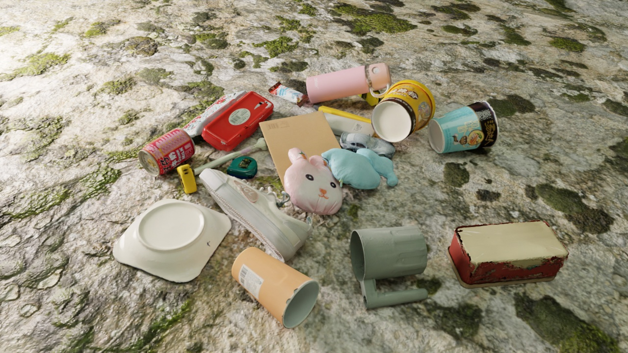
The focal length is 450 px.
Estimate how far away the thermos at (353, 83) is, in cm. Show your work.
Opposite edges: (306, 90), (390, 75)
Physical size across the view: about 20.4 cm
Size in pixels = sqrt((390 - 306)^2 + (90 - 75)^2) = 85 px
Distance from the camera = focal length * physical size / size in pixels = 450 * 20.4 / 85 = 108.0 cm
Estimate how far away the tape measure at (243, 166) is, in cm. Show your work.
Opposite edges: (226, 170), (257, 169)
Physical size across the view: about 6.2 cm
Size in pixels = sqrt((257 - 226)^2 + (170 - 169)^2) = 31 px
Distance from the camera = focal length * physical size / size in pixels = 450 * 6.2 / 31 = 90.0 cm
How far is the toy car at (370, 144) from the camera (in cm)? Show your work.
Opposite edges: (339, 139), (395, 150)
Physical size across the view: about 12.3 cm
Size in pixels = sqrt((395 - 339)^2 + (150 - 139)^2) = 57 px
Distance from the camera = focal length * physical size / size in pixels = 450 * 12.3 / 57 = 97.1 cm
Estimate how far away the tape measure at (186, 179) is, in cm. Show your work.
Opposite edges: (182, 164), (192, 193)
Physical size across the view: about 5.7 cm
Size in pixels = sqrt((192 - 182)^2 + (193 - 164)^2) = 31 px
Distance from the camera = focal length * physical size / size in pixels = 450 * 5.7 / 31 = 82.7 cm
